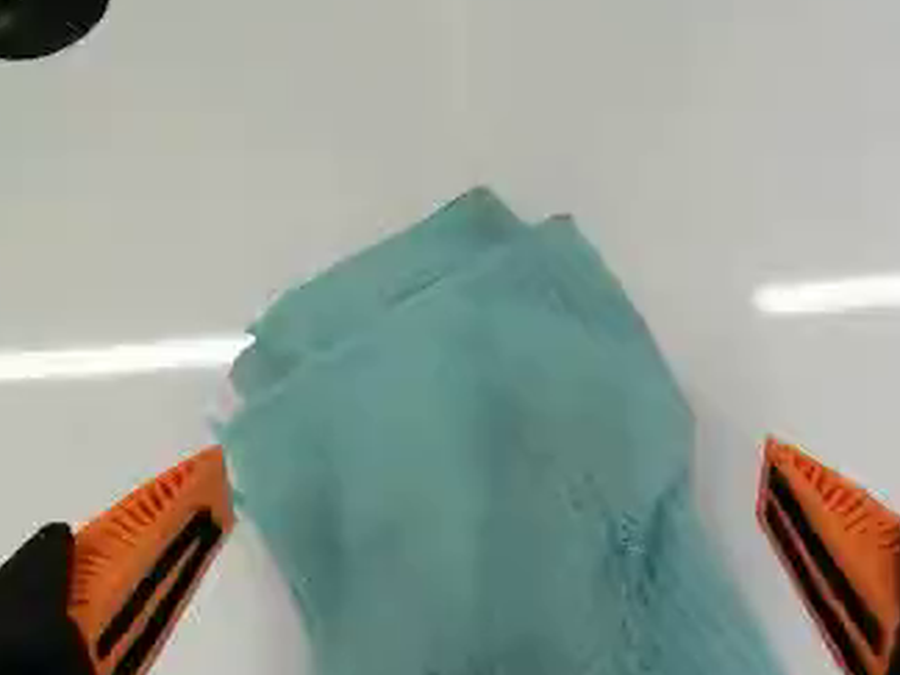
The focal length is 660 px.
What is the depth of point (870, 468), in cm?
27.2
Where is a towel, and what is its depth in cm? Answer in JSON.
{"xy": [495, 593], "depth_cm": 24.6}
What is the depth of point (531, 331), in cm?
28.9
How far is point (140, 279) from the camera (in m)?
0.332
